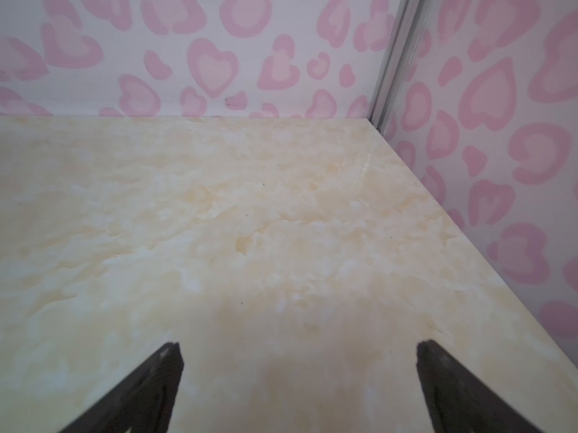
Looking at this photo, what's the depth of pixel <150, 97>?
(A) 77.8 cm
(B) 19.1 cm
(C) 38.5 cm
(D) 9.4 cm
(C)

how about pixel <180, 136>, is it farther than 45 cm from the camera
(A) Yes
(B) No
(B)

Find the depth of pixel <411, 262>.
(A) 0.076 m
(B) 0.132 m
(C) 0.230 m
(C)

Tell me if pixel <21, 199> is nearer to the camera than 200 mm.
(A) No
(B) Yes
(A)

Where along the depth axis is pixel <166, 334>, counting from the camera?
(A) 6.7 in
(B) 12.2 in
(A)

